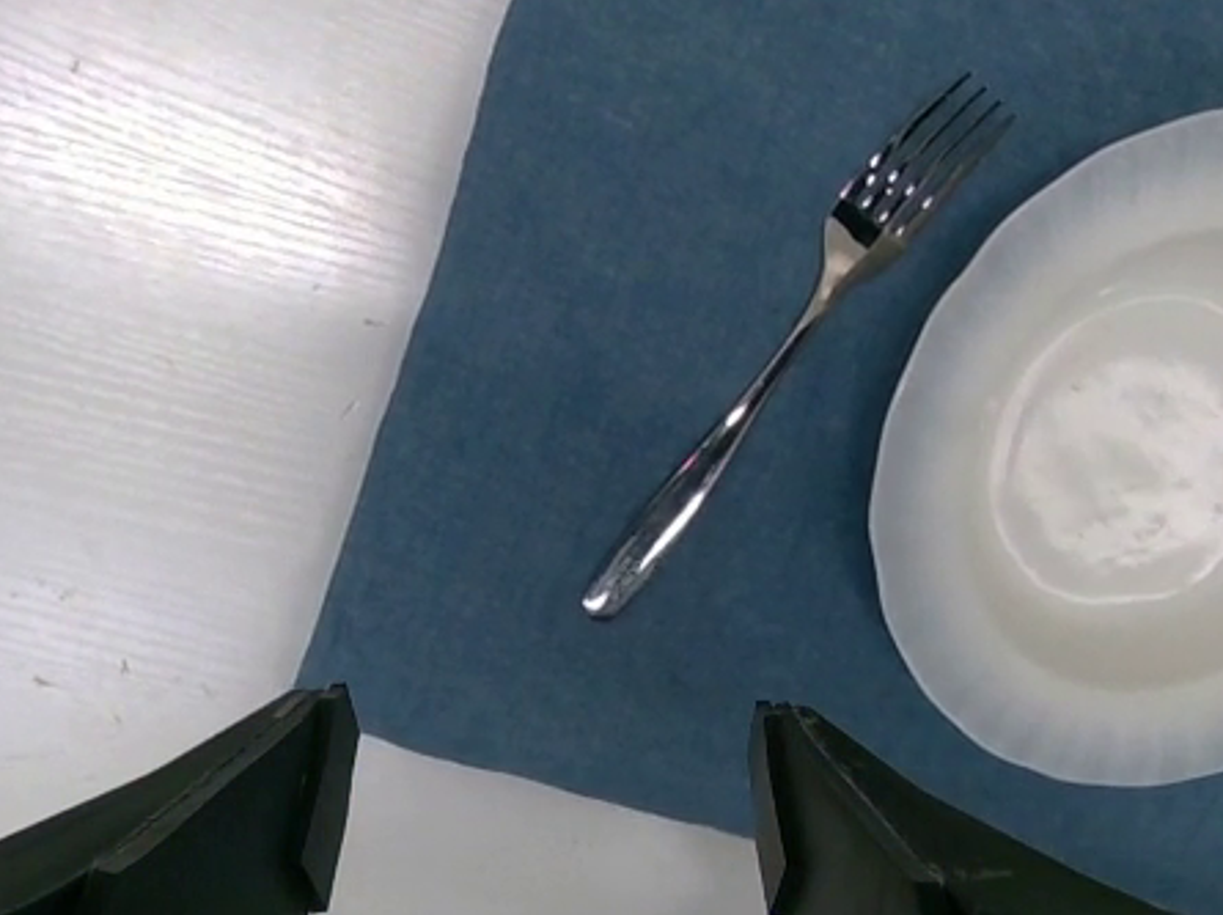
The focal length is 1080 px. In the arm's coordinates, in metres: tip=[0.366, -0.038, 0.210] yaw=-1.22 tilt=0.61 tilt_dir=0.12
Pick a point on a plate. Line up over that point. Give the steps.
Plate: pixel (1172, 501)
Where the gripper would land: (474, 478)
Offset right in the image ≈ 0.232 m
Offset up in the image ≈ -0.010 m
Image right, in the arm's axes = (cos(yaw), sin(yaw)) = (cos(-1.22), sin(-1.22)) = (0.344, -0.939)
Image up, in the arm's axes = (-sin(yaw), cos(yaw)) = (0.939, 0.344)
Move = offset right × image right + offset up × image up = 0.232 × (0.344, -0.939) + (-0.010) × (0.939, 0.344) = (0.070, -0.221) m
Target = tip + move = (0.366, -0.038) + (0.070, -0.221) = (0.436, -0.259) m
Length of the move = √(0.070² + (-0.221)²) = 0.232 m
Already lined up (within 0.02 m)? 0.232 ≥ 0.02, so no
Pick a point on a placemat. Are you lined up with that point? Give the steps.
Placemat: pixel (688, 89)
Where the gripper would land: (474, 478)
Offset right in the image ≈ 0.062 m
Offset up in the image ≈ 0.111 m
Image right, in the arm's axes = (cos(yaw), sin(yaw)) = (cos(-1.22), sin(-1.22)) = (0.344, -0.939)
Image up, in the arm's axes = (-sin(yaw), cos(yaw)) = (0.939, 0.344)
Move = offset right × image right + offset up × image up = 0.062 × (0.344, -0.939) + 0.111 × (0.939, 0.344) = (0.126, -0.020) m
Target = tip + move = (0.366, -0.038) + (0.126, -0.020) = (0.492, -0.058) m
Length of the move = √(0.126² + (-0.020)²) = 0.128 m
Lined up (within 0.02 m)? 0.128 ≥ 0.02, so no
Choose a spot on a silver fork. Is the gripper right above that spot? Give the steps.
Silver fork: pixel (957, 125)
Where the gripper would land: (474, 478)
Offset right in the image ≈ 0.142 m
Offset up in the image ≈ 0.103 m
Image right, in the arm's axes = (cos(yaw), sin(yaw)) = (cos(-1.22), sin(-1.22)) = (0.344, -0.939)
Image up, in the arm's axes = (-sin(yaw), cos(yaw)) = (0.939, 0.344)
Move = offset right × image right + offset up × image up = 0.142 × (0.344, -0.939) + 0.103 × (0.939, 0.344) = (0.146, -0.098) m
Target = tip + move = (0.366, -0.038) + (0.146, -0.098) = (0.512, -0.136) m
Length of the move = √(0.146² + (-0.098)²) = 0.176 m
Lined up (within 0.02 m)? 0.176 ≥ 0.02, so no
